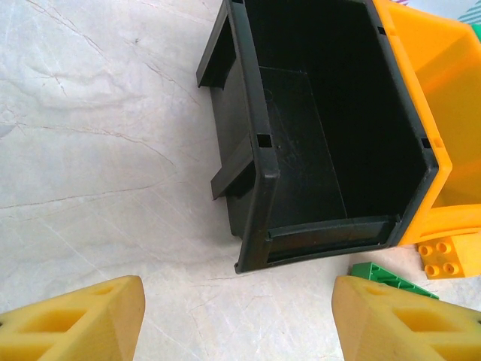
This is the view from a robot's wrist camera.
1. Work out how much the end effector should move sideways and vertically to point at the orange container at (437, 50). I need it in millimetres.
187 mm right and 62 mm up, roughly.
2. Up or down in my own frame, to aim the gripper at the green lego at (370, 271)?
It's down.
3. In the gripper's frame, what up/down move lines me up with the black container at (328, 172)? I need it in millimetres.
Move 29 mm down.
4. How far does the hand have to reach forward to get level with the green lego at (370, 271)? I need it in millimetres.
Close to 86 mm.
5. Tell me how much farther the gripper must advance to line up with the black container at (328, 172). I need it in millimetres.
About 156 mm along the axis.
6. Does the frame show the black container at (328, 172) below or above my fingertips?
The black container at (328, 172) appears above the fingertips in the frame.
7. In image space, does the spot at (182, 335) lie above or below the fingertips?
In the image, the spot at (182, 335) is below the fingertips.
